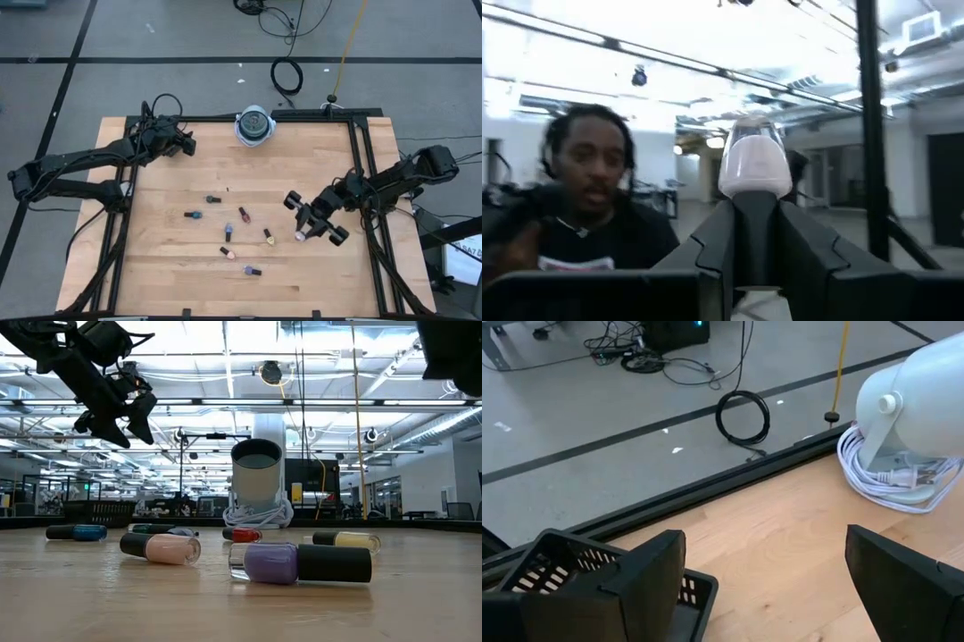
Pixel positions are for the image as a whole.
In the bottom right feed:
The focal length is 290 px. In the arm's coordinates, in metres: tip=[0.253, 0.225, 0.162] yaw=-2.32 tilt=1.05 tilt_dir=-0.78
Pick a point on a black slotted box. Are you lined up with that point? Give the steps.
Black slotted box: pixel (548, 566)
Spot straight below the gripper: (741, 638)
Error right in the image ≈ -0.169 m
Error up in the image ≈ 0.050 m
Image right, in the arm's axes = (cos(yaw), sin(yaw)) = (cos(-2.32), sin(-2.32)) = (-0.681, -0.732)
Image up, in the arm's axes = (-sin(yaw), cos(yaw)) = (0.732, -0.681)
Move = error right × image right + error up × image up = -0.169 × (-0.681, -0.732) + 0.050 × (0.732, -0.681) = (0.152, 0.090) m
Goal = tip + move = (0.253, 0.225) + (0.152, 0.090) = (0.405, 0.315) m
Distance to move = √(0.152² + 0.090²) = 0.177 m
Lined up (within 0.02 m)? 0.177 ≥ 0.02, so no
